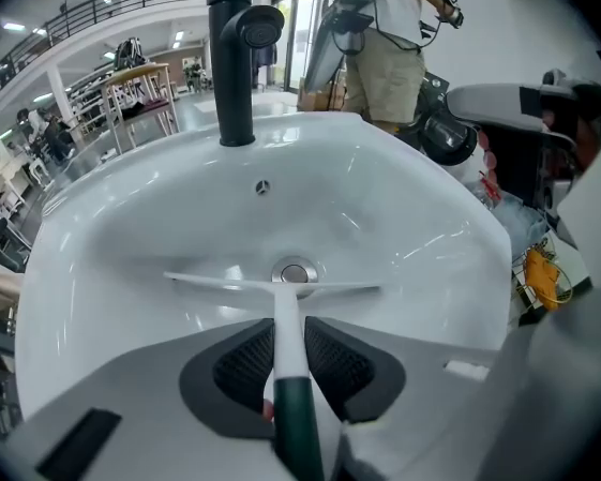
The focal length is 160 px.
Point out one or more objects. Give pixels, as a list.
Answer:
- squeegee (284, 326)

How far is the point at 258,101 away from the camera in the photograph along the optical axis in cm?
218.8

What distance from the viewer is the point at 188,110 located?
1769 millimetres

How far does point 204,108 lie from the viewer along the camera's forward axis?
6.008 feet

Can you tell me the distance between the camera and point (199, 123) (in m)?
1.41

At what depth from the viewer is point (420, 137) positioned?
1.06m
